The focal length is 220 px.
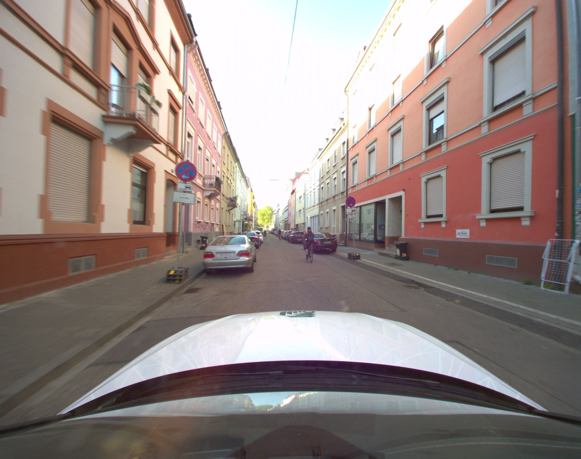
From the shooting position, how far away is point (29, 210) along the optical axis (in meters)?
4.25

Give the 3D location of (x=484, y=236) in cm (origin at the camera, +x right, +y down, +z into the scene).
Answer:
(643, 26, 737)

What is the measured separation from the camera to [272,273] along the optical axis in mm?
7869

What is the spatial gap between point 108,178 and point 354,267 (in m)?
9.39

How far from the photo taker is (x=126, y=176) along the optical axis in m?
7.17

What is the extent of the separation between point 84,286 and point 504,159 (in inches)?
487

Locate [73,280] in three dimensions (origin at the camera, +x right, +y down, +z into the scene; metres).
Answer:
(-5.24, 1.21, 5.14)

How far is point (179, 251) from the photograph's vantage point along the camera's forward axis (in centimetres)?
1164

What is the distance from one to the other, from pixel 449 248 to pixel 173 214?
12.8 meters

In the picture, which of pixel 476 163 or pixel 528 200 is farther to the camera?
pixel 476 163

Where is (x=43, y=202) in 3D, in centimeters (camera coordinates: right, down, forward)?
(-522, -52, 451)

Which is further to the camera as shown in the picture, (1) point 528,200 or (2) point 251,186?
(2) point 251,186

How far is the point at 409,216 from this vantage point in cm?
1121

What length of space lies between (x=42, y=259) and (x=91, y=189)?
2.22 m

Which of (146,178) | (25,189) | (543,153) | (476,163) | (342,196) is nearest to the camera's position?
(25,189)

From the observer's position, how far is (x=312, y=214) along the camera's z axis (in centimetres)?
3363

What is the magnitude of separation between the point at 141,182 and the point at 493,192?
42.3 feet

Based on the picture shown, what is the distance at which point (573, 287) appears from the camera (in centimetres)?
518

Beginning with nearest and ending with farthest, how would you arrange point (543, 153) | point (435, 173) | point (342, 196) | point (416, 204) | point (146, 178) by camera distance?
1. point (543, 153)
2. point (146, 178)
3. point (435, 173)
4. point (416, 204)
5. point (342, 196)

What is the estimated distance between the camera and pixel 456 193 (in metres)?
8.48

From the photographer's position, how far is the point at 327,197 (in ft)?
85.8

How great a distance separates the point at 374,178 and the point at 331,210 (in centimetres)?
973

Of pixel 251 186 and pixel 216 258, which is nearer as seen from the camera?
pixel 216 258
